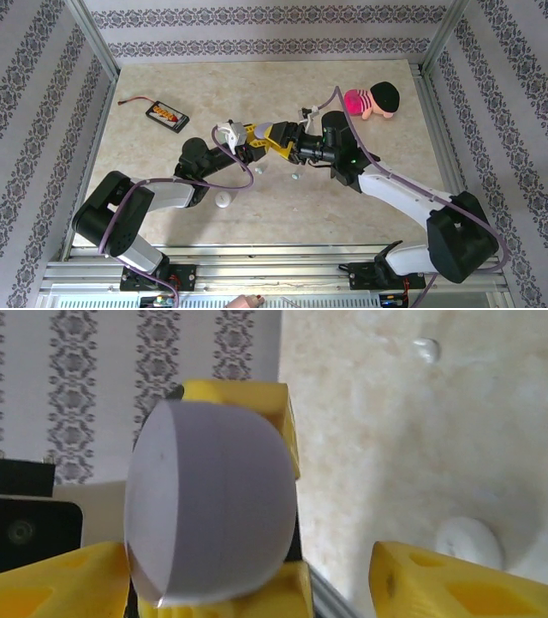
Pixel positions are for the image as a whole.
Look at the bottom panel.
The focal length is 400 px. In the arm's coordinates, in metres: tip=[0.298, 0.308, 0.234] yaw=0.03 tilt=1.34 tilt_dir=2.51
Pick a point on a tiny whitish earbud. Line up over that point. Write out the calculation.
Tiny whitish earbud: at (426, 348)
Spot straight below the gripper: (284, 559)
Error right in the image ≈ -0.172 m (measured in the arm's xy plane; from this camera angle, the point appears right of the landing spot)
Error up in the image ≈ 0.133 m
Image right, in the arm's axes = (cos(yaw), sin(yaw)) = (cos(0.03), sin(0.03)) = (1.000, 0.030)
Image up, in the arm's axes = (-sin(yaw), cos(yaw)) = (-0.030, 1.000)
Move = error right × image right + error up × image up = -0.172 × (1.000, 0.030) + 0.133 × (-0.030, 1.000) = (-0.176, 0.128) m
Target = tip + move = (0.298, 0.308) + (-0.176, 0.128) = (0.122, 0.436) m
Distance to move = √((-0.176)² + 0.128²) = 0.218 m
Lined up to begin with (within 0.02 m)? 0.218 ≥ 0.02, so no
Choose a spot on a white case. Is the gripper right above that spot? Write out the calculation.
White case: at (469, 543)
Spot straight below the gripper: (284, 559)
Error right in the image ≈ -0.139 m (measured in the arm's xy plane; from this camera angle, the point appears right of the landing spot)
Error up in the image ≈ -0.023 m (measured in the arm's xy plane; from this camera angle, the point appears above the landing spot)
Image right, in the arm's axes = (cos(yaw), sin(yaw)) = (cos(0.03), sin(0.03)) = (1.000, 0.030)
Image up, in the arm's axes = (-sin(yaw), cos(yaw)) = (-0.030, 1.000)
Move = error right × image right + error up × image up = -0.139 × (1.000, 0.030) + (-0.023) × (-0.030, 1.000) = (-0.138, -0.027) m
Target = tip + move = (0.298, 0.308) + (-0.138, -0.027) = (0.160, 0.281) m
Distance to move = √((-0.138)² + (-0.027)²) = 0.141 m
Lined up (within 0.02 m)? 0.141 ≥ 0.02, so no
